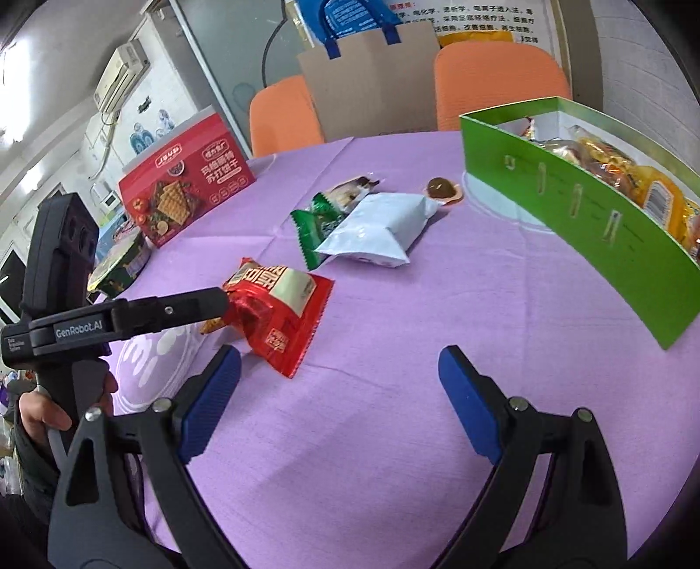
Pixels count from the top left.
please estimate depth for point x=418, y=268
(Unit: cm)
Roughly 19.7 cm.
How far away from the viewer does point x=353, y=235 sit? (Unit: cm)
Roughly 19.8 cm.
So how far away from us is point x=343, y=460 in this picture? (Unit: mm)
Roughly 123 mm.
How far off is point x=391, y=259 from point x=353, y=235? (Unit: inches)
Roughly 1.4 in.
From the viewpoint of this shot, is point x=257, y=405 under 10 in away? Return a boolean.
True
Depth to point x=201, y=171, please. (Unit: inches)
Roughly 15.4 in.
